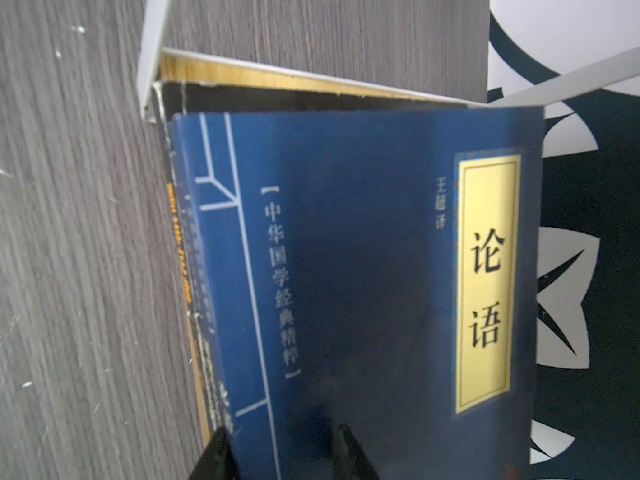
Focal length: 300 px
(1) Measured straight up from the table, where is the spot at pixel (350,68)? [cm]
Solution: 0
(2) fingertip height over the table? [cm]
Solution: 7
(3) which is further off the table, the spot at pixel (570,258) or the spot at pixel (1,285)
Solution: spot at pixel (570,258)
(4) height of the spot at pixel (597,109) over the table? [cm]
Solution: 6
